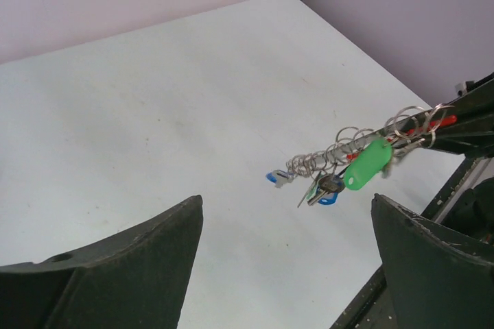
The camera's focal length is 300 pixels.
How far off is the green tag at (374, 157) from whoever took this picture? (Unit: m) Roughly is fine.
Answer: 0.22 m
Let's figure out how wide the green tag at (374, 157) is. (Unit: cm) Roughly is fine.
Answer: 2 cm
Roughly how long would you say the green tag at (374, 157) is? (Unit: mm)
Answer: 49 mm
